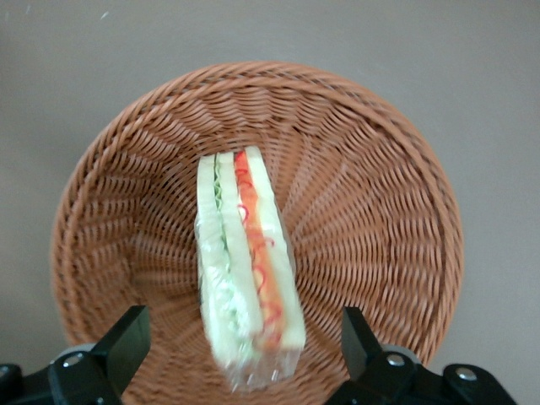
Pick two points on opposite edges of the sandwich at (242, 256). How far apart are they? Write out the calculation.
Actual span ≈ 15.5 cm
Endpoints: (225, 153), (264, 386)
Span in pixels = √((264 - 225)² + (386 - 153)²) = 236 px
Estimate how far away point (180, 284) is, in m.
0.27
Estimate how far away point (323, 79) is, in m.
0.22
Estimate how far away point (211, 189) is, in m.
0.22
